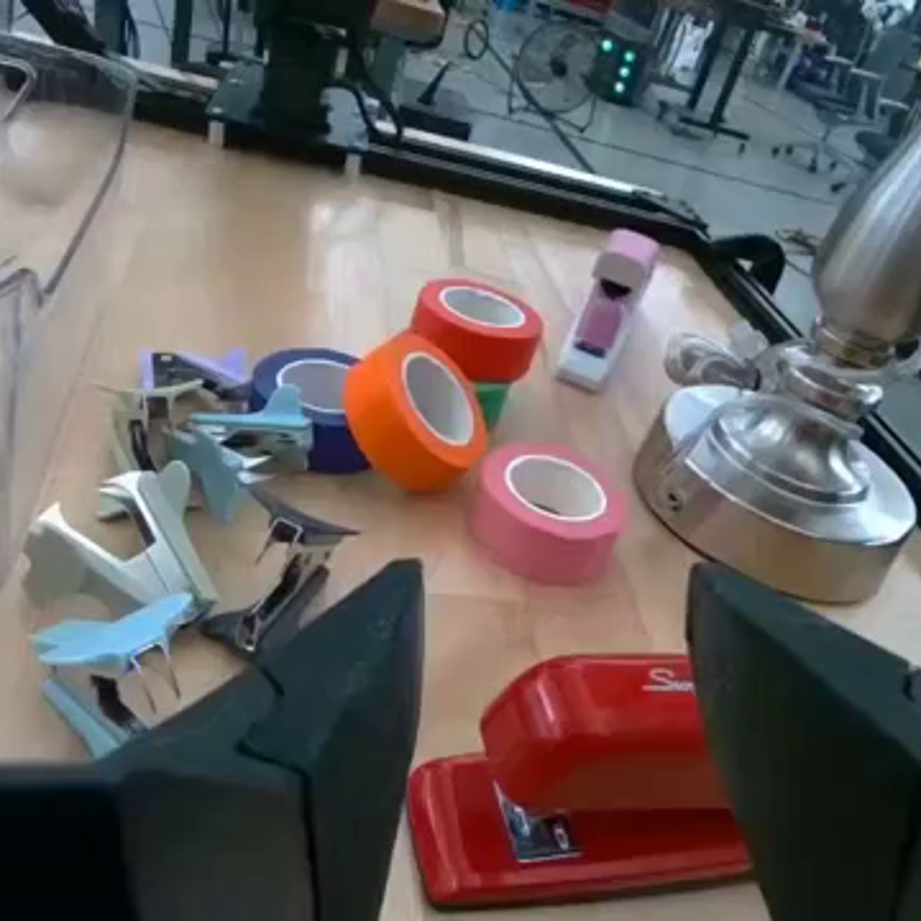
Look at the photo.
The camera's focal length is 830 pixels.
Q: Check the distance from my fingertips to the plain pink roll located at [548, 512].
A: 20.9 cm in a straight line.
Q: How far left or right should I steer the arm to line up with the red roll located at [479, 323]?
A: Approximately 1.4 cm left.
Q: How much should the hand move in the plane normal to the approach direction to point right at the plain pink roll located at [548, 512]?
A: Shift 1.3 cm right and 7.5 cm down.
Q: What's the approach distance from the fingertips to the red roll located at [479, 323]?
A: About 28.2 cm along the axis.
